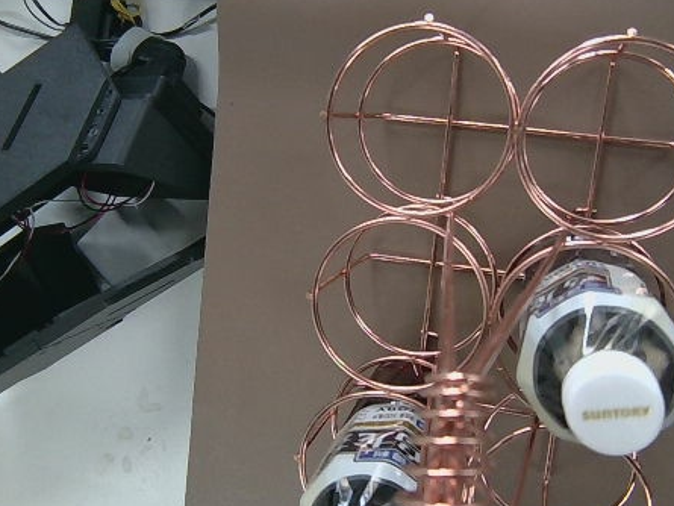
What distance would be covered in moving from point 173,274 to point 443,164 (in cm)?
20.1

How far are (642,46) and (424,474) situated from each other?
27.7 cm

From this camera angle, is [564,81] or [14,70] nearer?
[564,81]

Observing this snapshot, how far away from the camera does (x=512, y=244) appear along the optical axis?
16.74 inches

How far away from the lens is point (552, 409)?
0.275m

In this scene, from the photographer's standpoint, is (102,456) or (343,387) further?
(102,456)

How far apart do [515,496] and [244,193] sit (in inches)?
10.35

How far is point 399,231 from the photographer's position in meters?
0.444

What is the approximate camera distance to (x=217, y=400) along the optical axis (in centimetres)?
49.8

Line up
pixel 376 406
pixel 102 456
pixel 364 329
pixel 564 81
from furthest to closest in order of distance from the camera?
pixel 102 456 > pixel 364 329 > pixel 564 81 > pixel 376 406

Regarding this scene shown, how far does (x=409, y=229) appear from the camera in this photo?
44.2 cm

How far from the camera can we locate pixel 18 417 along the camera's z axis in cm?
68.4

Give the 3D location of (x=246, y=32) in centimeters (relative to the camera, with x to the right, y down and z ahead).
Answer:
(-5.7, -13.9, 45.0)

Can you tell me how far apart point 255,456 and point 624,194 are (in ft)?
0.990

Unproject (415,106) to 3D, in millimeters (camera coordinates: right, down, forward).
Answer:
(48, -89, 429)

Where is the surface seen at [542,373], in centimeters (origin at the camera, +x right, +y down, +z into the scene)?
(8.2, 4.8, 27.6)

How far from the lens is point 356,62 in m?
0.435

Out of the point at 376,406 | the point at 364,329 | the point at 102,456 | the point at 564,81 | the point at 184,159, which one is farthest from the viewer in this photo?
the point at 102,456

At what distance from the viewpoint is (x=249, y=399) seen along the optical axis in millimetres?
491

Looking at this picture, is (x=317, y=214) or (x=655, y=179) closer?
(x=655, y=179)

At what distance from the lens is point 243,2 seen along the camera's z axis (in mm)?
448

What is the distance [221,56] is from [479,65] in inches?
6.45

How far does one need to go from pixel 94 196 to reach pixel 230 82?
7.57 inches
